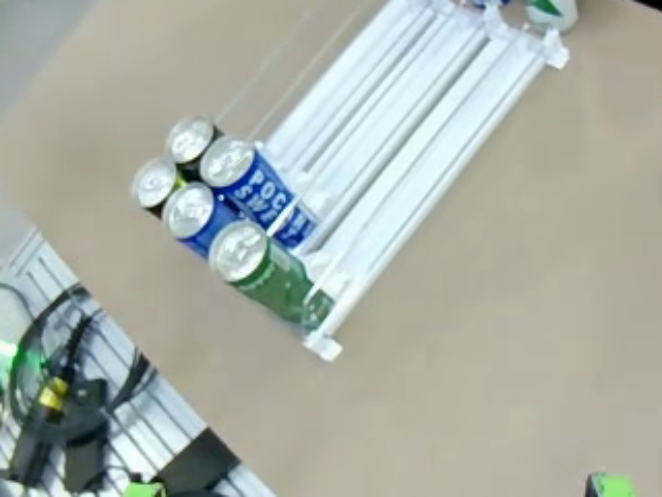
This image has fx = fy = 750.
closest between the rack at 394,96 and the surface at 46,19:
the rack at 394,96
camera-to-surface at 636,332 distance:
57.5 centimetres
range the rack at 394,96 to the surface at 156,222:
30.7 centimetres
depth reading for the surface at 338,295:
69.5 centimetres
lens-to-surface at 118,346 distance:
99.3 centimetres
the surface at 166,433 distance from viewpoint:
91.0 centimetres
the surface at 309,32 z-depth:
87.2 centimetres
